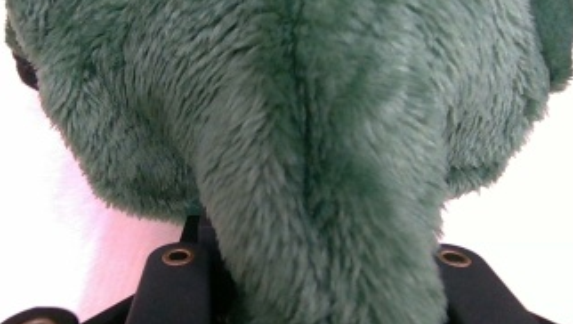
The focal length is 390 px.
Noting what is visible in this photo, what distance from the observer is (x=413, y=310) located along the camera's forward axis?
0.063 meters

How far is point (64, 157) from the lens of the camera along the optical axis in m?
0.153

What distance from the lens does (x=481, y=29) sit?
0.079 meters

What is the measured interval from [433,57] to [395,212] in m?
0.030

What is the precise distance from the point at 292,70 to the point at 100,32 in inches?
1.60

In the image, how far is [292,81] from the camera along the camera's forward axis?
6.8cm

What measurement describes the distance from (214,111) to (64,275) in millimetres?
116

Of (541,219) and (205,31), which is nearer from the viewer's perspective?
(205,31)

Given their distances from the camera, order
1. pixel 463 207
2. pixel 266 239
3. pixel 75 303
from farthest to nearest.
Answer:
pixel 463 207
pixel 75 303
pixel 266 239

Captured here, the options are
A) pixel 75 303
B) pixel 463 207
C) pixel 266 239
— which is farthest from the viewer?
pixel 463 207

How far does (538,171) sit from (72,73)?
198mm

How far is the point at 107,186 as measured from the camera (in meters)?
0.087

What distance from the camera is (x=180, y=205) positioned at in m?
0.093

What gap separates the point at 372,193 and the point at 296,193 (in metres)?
0.013

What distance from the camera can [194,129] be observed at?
0.074 meters

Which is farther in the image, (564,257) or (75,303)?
(564,257)

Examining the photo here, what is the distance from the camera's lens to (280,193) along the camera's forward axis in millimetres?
66

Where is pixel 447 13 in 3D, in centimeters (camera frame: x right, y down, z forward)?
(3.0, -2.8, 7.5)

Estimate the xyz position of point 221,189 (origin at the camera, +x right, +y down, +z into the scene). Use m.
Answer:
(-0.012, 0.005, 0.070)

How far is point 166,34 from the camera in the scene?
73 mm

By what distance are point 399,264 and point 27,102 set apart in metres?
0.162

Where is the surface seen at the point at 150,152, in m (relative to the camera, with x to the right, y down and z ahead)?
(-0.030, -0.002, 0.084)

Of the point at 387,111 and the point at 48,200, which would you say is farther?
the point at 48,200
